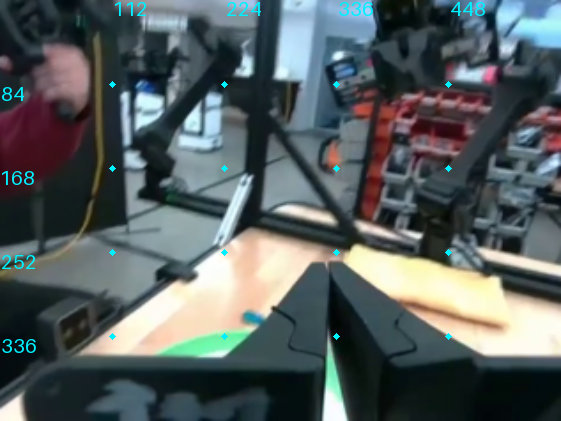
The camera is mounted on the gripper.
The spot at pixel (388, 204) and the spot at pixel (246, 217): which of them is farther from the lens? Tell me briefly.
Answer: The more distant is the spot at pixel (388, 204).
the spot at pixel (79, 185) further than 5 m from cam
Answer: No
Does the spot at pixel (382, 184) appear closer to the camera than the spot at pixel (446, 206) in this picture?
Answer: No
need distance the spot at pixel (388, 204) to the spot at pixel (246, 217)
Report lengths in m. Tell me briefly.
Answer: ~1.73 m
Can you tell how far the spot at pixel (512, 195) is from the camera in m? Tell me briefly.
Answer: That's 1.96 m.
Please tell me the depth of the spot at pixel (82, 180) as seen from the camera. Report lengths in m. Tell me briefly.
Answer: About 2.31 m.
